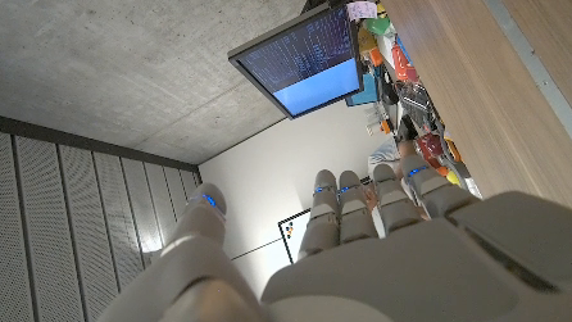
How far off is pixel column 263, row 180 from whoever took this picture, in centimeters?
247.0 centimeters
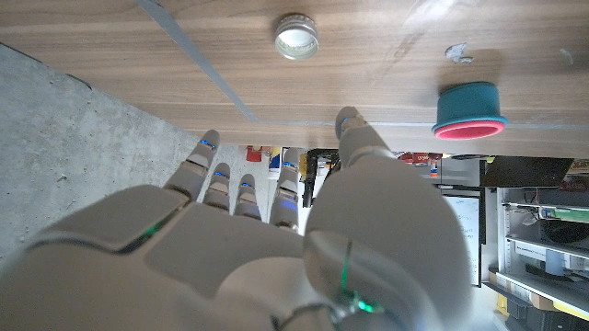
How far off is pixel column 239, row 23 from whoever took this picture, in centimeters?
18.1 centimeters
